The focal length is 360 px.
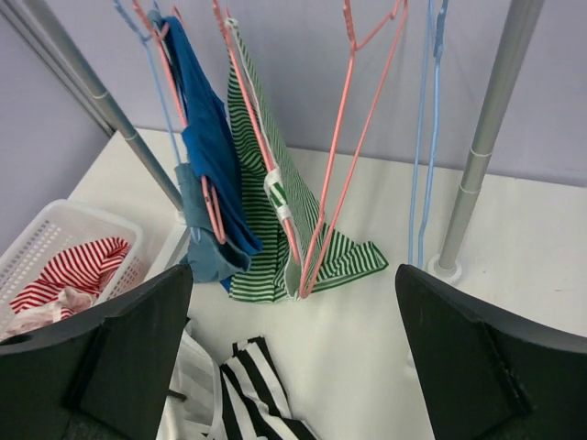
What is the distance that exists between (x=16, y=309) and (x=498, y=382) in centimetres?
80.2

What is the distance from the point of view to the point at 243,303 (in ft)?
2.165

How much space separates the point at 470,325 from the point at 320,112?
68.0 cm

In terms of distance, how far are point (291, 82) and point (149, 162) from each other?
0.297 meters

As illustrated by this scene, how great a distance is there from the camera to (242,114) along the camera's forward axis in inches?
21.66

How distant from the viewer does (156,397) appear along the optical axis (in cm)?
11.1

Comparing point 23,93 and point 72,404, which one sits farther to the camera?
point 23,93

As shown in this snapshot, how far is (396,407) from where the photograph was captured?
53.4cm

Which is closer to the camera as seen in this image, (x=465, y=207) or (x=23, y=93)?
(x=465, y=207)

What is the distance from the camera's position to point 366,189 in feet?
2.440

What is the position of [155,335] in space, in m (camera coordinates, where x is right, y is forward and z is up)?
(-0.044, 0.110, -0.034)

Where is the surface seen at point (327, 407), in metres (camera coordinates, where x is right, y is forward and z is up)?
(0.047, 0.549, -0.282)

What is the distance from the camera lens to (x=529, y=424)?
67mm

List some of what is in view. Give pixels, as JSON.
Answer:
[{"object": "empty pink hanger", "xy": [353, 137]}, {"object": "empty blue hanger", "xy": [426, 137]}]

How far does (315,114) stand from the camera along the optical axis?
0.728 meters

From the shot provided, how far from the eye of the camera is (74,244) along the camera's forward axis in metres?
0.781

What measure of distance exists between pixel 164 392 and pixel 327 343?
51.0 centimetres

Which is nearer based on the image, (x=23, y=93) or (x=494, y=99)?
(x=494, y=99)
